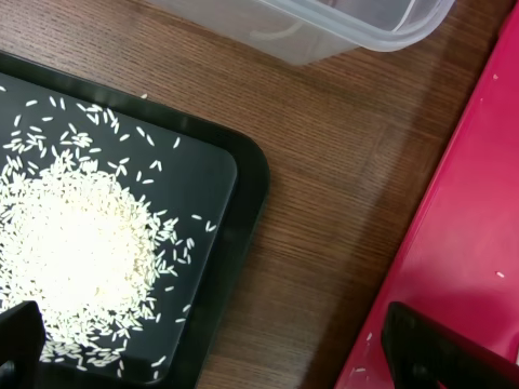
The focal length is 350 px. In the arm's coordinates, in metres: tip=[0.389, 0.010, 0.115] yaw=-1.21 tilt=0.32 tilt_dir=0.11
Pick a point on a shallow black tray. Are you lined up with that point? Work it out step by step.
Shallow black tray: at (250, 189)
Where the gripper would land: (197, 220)
Gap right in the image ≈ 0.031 m
Gap up in the image ≈ 0.019 m
Image right, in the arm's axes = (cos(yaw), sin(yaw)) = (cos(-1.21), sin(-1.21)) = (0.353, -0.936)
Image up, in the arm's axes = (-sin(yaw), cos(yaw)) = (0.936, 0.353)
Move = gap right * image right + gap up * image up = 0.031 * (0.353, -0.936) + 0.019 * (0.936, 0.353) = (0.029, -0.022) m
Goal = tip + move = (0.389, 0.010) + (0.029, -0.022) = (0.418, -0.012) m
Length of the move = sqrt(0.029^2 + (-0.022)^2) = 0.036 m
Lined up (within 0.02 m)? 0.036 >= 0.02, so no
